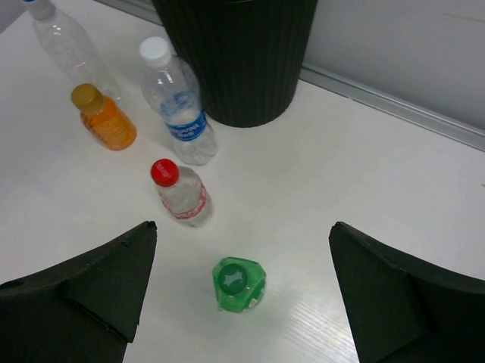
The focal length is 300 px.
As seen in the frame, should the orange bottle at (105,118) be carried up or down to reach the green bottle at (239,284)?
down
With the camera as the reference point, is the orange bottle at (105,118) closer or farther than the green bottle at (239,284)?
farther
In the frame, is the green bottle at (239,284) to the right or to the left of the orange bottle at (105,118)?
right
